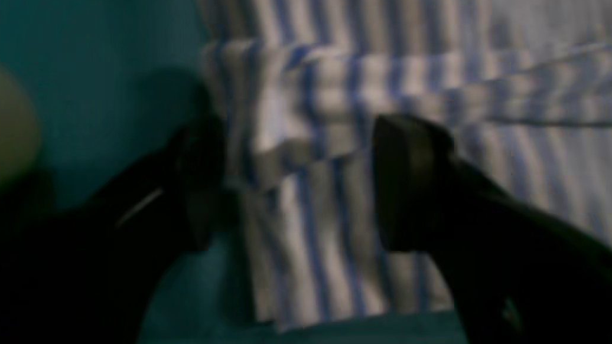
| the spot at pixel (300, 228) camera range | 163mm |
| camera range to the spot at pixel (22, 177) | 150mm |
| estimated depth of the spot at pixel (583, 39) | 161mm |
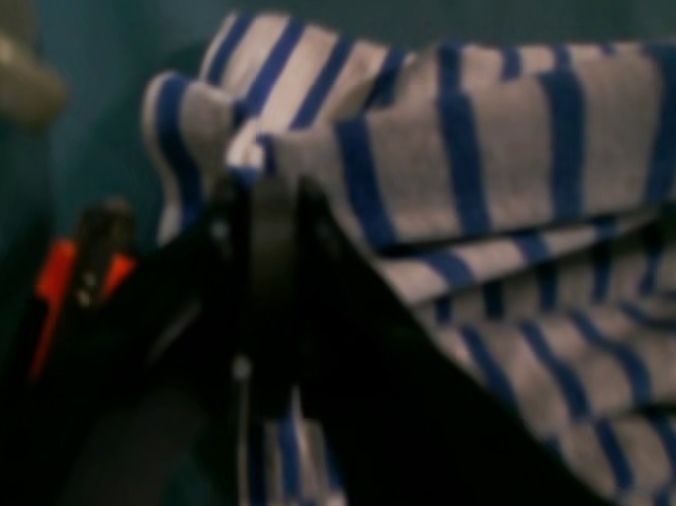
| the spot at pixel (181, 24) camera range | 197mm |
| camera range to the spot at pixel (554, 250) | 188mm |
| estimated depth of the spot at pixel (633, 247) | 198mm |
